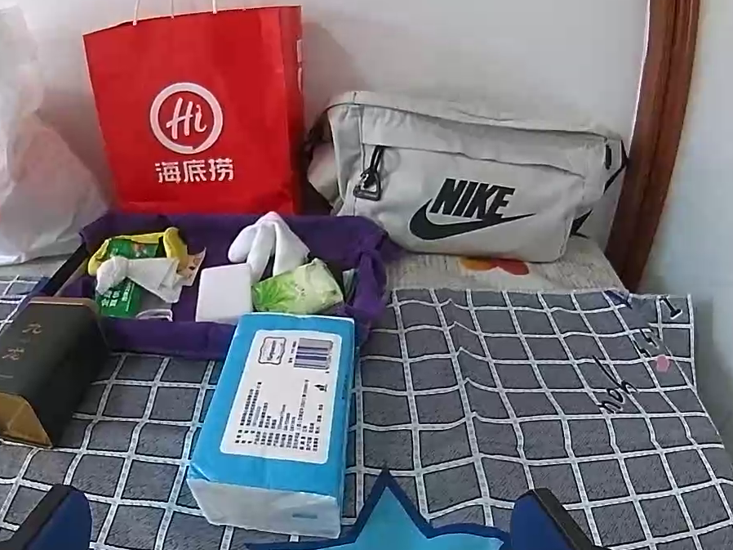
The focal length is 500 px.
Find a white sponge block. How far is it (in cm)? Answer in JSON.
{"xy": [224, 294], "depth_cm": 45.4}
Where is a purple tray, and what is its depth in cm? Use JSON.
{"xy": [379, 282], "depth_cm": 49.9}
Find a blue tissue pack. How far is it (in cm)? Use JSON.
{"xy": [285, 413], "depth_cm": 31.3}
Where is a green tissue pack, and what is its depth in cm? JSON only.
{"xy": [301, 290], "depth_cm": 44.9}
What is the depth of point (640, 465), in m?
0.321
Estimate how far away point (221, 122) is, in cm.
51.1
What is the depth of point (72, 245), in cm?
58.1
